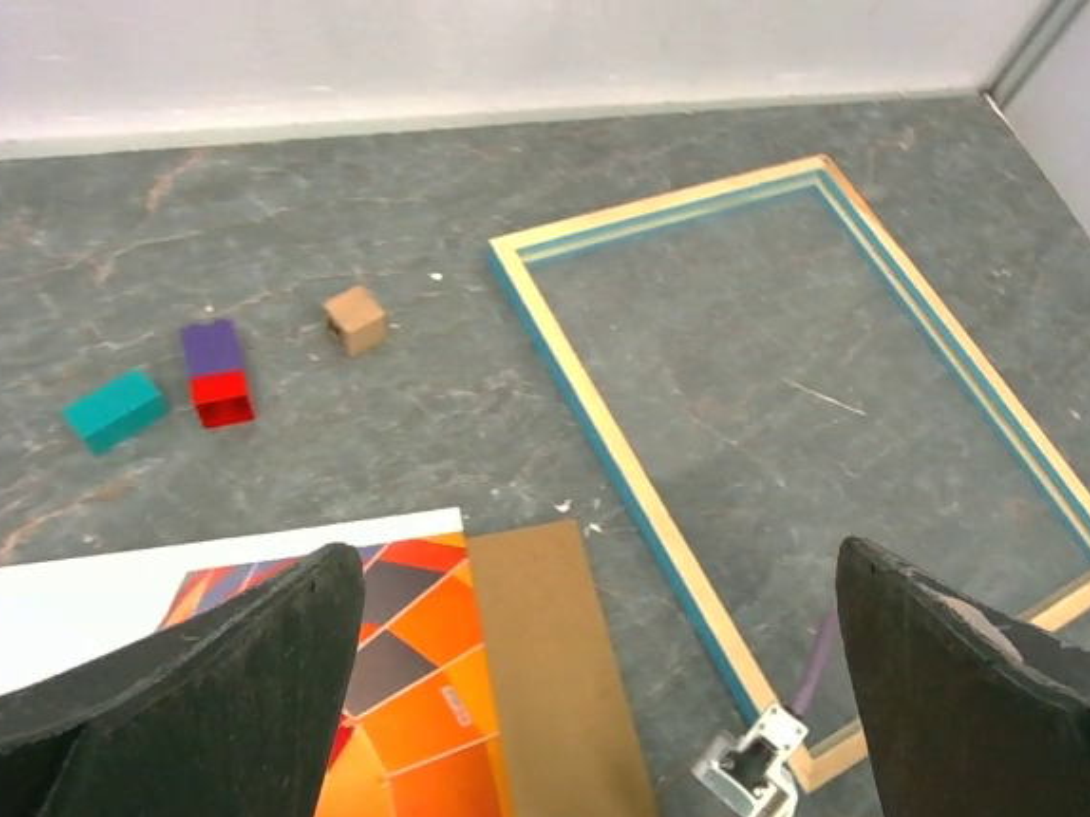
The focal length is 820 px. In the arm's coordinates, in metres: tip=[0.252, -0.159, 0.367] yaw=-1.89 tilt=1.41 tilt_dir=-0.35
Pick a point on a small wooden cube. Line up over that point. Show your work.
Small wooden cube: pixel (356, 322)
Where the gripper would land: (464, 807)
Offset right in the picture ≈ -0.098 m
Offset up in the picture ≈ 0.291 m
Picture right, in the arm's axes = (cos(yaw), sin(yaw)) = (cos(-1.89), sin(-1.89)) = (-0.314, -0.949)
Picture up, in the arm's axes = (-sin(yaw), cos(yaw)) = (0.949, -0.314)
Move = offset right * picture right + offset up * picture up = -0.098 * (-0.314, -0.949) + 0.291 * (0.949, -0.314) = (0.307, 0.002) m
Goal = tip + move = (0.252, -0.159) + (0.307, 0.002) = (0.559, -0.157) m
Distance to move = sqrt(0.307^2 + 0.002^2) = 0.307 m
Already lined up (within 0.02 m)? 0.307 >= 0.02, so no
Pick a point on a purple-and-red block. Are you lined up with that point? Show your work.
Purple-and-red block: pixel (217, 369)
Where the gripper would land: (464, 807)
Offset right in the picture ≈ -0.173 m
Offset up in the picture ≈ 0.240 m
Picture right, in the arm's axes = (cos(yaw), sin(yaw)) = (cos(-1.89), sin(-1.89)) = (-0.314, -0.949)
Picture up, in the arm's axes = (-sin(yaw), cos(yaw)) = (0.949, -0.314)
Move = offset right * picture right + offset up * picture up = -0.173 * (-0.314, -0.949) + 0.240 * (0.949, -0.314) = (0.282, 0.089) m
Goal = tip + move = (0.252, -0.159) + (0.282, 0.089) = (0.534, -0.070) m
Distance to move = sqrt(0.282^2 + 0.089^2) = 0.296 m
Lined up (within 0.02 m)? 0.296 >= 0.02, so no
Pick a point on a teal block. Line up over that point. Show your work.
Teal block: pixel (111, 417)
Where the gripper would land: (464, 807)
Offset right in the picture ≈ -0.228 m
Offset up in the picture ≈ 0.206 m
Picture right, in the arm's axes = (cos(yaw), sin(yaw)) = (cos(-1.89), sin(-1.89)) = (-0.314, -0.949)
Picture up, in the arm's axes = (-sin(yaw), cos(yaw)) = (0.949, -0.314)
Move = offset right * picture right + offset up * picture up = -0.228 * (-0.314, -0.949) + 0.206 * (0.949, -0.314) = (0.267, 0.152) m
Goal = tip + move = (0.252, -0.159) + (0.267, 0.152) = (0.519, -0.007) m
Distance to move = sqrt(0.267^2 + 0.152^2) = 0.307 m
Already lined up (within 0.02 m)? 0.307 >= 0.02, so no
